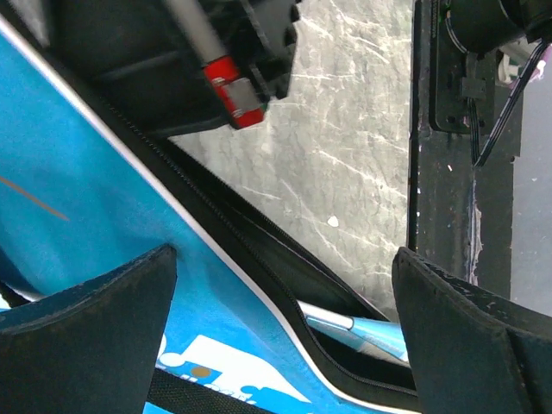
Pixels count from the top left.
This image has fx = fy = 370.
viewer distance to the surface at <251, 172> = 28.5 cm.
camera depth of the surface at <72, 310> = 8.5 cm.
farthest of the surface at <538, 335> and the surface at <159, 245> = The surface at <159, 245>.
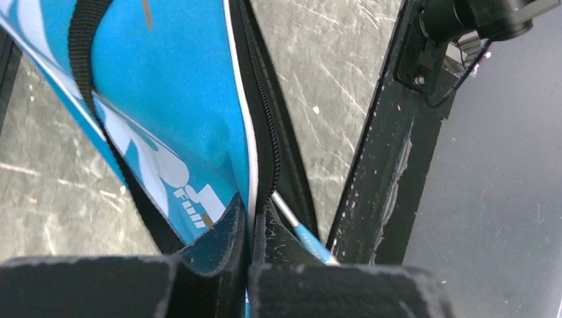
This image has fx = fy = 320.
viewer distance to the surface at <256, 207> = 11.9 cm.
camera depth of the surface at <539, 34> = 55.1 cm.
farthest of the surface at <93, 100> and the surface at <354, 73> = The surface at <354, 73>.
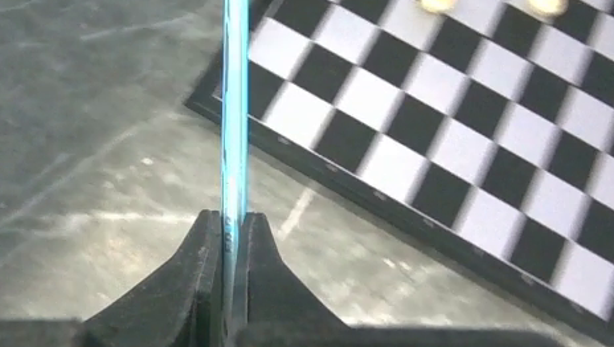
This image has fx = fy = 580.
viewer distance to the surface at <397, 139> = 39.0 cm.
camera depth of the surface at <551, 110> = 41.8 cm.
